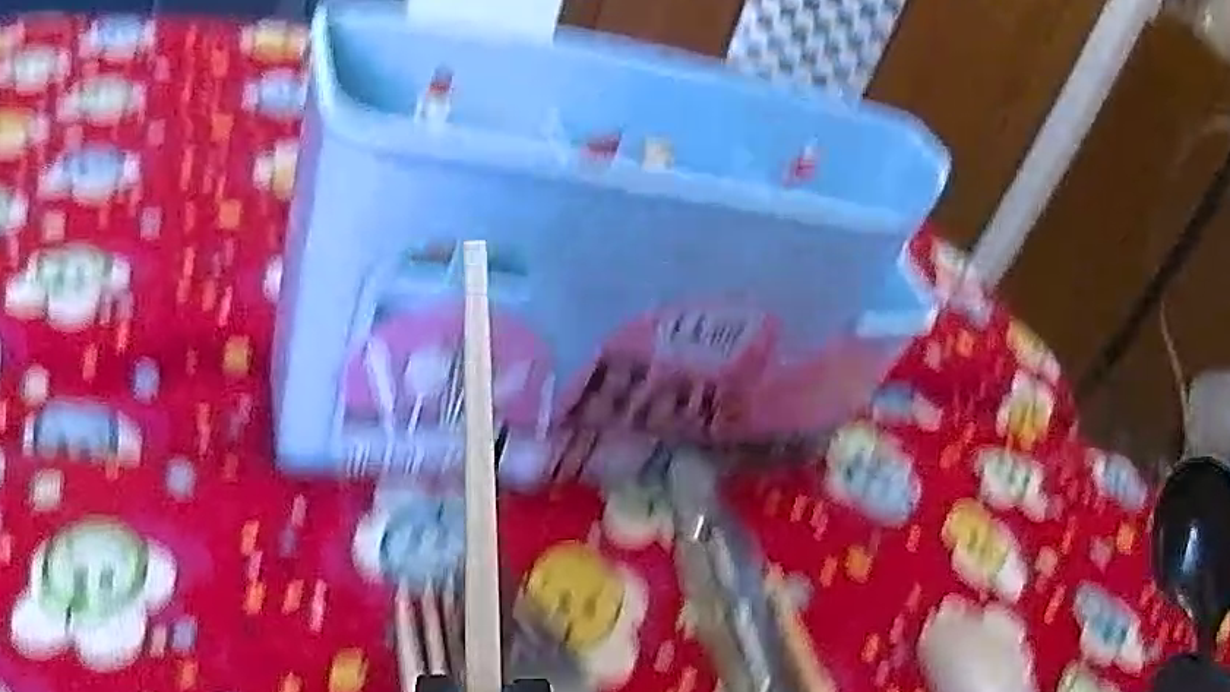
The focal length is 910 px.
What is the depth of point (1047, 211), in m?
1.278
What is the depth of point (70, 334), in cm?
26.3
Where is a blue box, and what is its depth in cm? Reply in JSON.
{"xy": [600, 258], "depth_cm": 20.1}
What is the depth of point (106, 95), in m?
0.366
